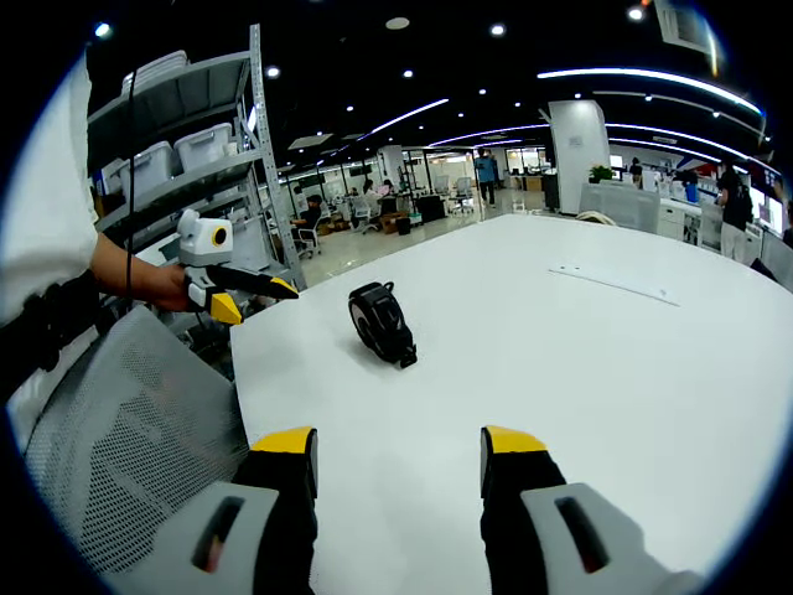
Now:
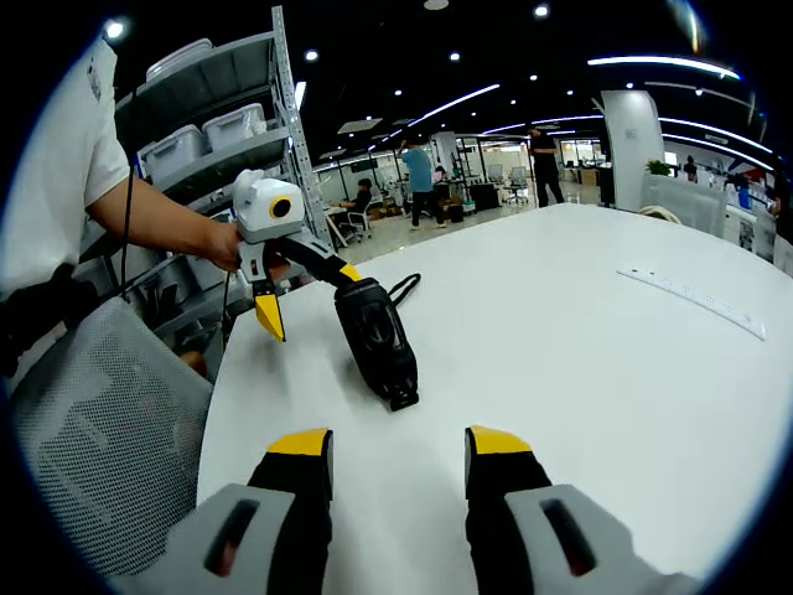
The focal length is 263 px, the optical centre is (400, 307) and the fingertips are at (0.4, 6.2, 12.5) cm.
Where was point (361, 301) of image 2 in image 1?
[374, 298]
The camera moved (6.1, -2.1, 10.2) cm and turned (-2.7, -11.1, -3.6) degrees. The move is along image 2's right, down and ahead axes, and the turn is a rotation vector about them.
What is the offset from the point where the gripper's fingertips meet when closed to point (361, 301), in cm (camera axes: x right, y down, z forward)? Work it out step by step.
Match in image 1: (374, 298)
Lens distortion: small
Without the rotation = (374, 298) rotated by (2.7, 11.1, 3.6) degrees = (426, 286)
Disparity in x = 426 − 361 = 65 px
Pixels from centre = 426 − 400 = 26 px
Depth = (focal length × move right − pixels from centre × move ahead) / disparity = (263 × 6.1 − 26 × 10.2) / 65 = (1604.3 − 265.2) / 65 = 1339.1 / 65 = 20.6 cm
Right of the camera = (x − centre x) × depth / focal length = (361 − 400) × 20.6 / 263 = -3.1 cm
Down from the camera = (y − centre y) × depth / focal length = (301 − 307) × 20.6 / 263 = -0.5 cm
From the fingertips = (right, down, depth) − fingertips = (-3.1, -0.5, 20.6) − (0.4, 6.2, 12.5) = (-3.5, -6.7, 8.1) cm
Is that point where the fingertips would close? no
